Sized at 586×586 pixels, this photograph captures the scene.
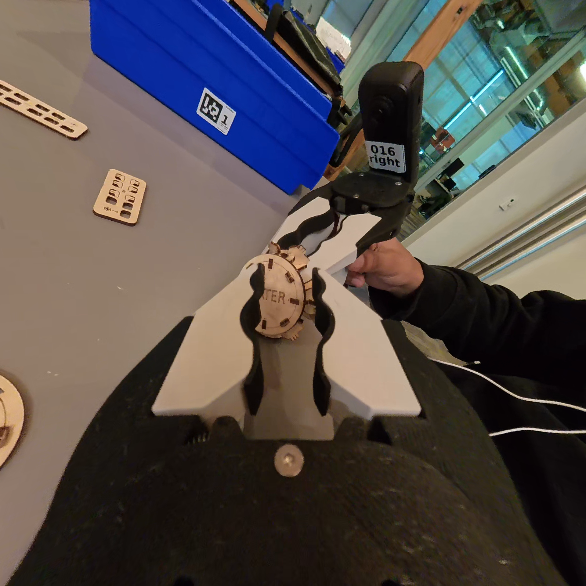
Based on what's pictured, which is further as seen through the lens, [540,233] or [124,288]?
[540,233]

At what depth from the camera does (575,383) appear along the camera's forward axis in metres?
0.25

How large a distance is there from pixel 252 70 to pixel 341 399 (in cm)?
32.9

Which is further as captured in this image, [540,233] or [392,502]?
[540,233]

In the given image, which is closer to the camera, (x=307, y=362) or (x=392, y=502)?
(x=392, y=502)

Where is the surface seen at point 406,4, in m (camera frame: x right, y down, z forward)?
(1.952, -4.975, 4.243)

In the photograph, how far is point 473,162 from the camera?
3.94 metres

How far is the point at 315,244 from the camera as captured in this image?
0.24m

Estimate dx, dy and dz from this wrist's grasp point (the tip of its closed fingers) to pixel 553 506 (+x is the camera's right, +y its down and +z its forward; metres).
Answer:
(0.170, 0.154, 0.008)

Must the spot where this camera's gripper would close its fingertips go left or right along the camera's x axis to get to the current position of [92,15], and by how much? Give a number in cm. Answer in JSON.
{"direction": "left", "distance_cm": 19.7}

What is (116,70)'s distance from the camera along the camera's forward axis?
275mm

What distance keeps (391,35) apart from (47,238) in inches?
264.62

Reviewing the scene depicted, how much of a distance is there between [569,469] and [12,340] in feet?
1.11

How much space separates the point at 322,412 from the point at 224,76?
343 millimetres

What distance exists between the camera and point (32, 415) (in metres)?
0.10

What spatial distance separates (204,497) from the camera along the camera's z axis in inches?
1.77

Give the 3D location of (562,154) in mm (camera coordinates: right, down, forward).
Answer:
(2364, -1217, 2157)

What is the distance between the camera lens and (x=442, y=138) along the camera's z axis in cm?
451.3

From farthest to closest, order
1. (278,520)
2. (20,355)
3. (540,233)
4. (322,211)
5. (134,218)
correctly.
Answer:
(540,233), (322,211), (134,218), (20,355), (278,520)

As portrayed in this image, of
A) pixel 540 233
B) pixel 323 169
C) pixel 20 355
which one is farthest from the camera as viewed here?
pixel 540 233

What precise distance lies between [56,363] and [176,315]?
6.0 cm

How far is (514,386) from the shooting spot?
241 mm

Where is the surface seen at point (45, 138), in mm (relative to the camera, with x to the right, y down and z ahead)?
(-176, -109, 174)

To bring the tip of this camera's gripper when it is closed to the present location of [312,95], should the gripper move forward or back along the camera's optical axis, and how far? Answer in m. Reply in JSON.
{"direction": "forward", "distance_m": 0.274}

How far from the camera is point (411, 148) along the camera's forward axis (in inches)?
8.05

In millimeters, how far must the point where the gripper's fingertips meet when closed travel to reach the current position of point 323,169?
233

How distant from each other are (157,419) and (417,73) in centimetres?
24.1
